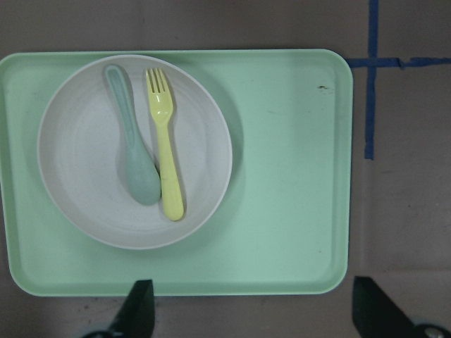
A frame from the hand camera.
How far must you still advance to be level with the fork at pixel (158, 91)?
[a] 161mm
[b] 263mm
a
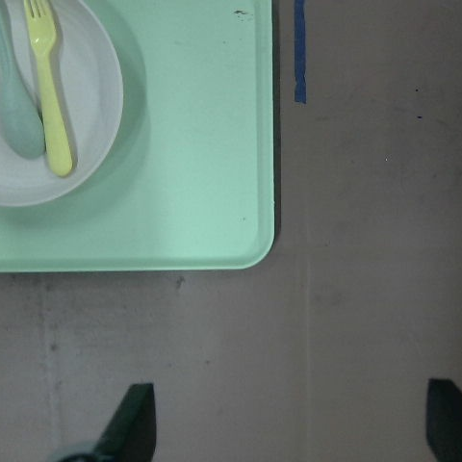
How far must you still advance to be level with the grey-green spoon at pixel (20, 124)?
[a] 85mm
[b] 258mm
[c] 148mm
b
